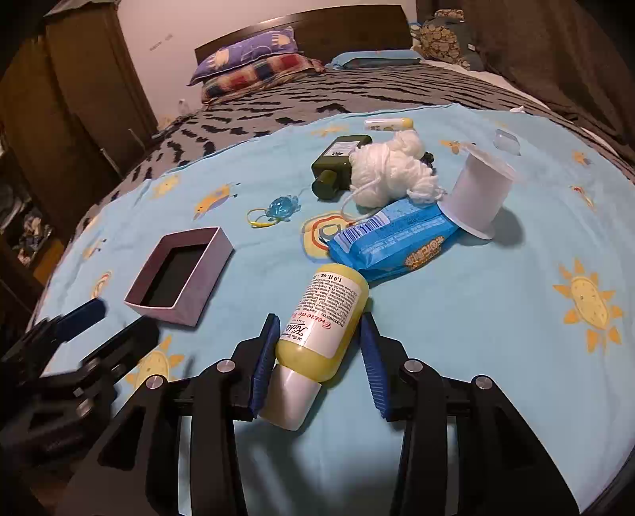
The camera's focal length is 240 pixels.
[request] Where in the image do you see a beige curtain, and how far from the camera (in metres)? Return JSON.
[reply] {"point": null, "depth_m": null}
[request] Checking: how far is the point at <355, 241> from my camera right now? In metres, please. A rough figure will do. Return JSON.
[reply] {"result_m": 0.14}
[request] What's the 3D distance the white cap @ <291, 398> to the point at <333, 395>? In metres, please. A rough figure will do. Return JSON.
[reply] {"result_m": 0.02}
